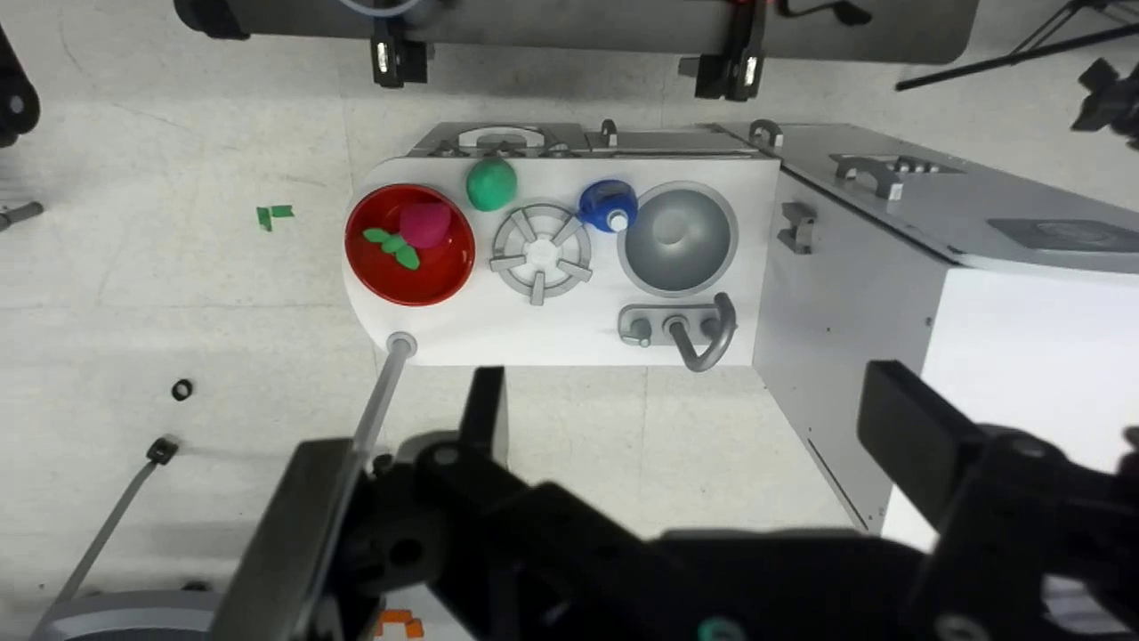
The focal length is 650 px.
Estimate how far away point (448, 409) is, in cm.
147.2
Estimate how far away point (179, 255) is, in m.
1.32
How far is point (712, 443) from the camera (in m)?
1.52
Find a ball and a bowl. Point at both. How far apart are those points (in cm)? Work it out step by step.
Ball: pixel (492, 183), depth ≈ 79.3 cm
Bowl: pixel (391, 284), depth ≈ 83.8 cm
Offset in the image plane ≈ 18.0 cm
Depth offset = 83.8 − 79.3 = 4.5 cm
Distance = √(offset in the image plane² + depth offset²) = √(18.0² + 4.5²) = 18.6 cm
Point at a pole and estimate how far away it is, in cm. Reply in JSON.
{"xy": [384, 385], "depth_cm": 83.7}
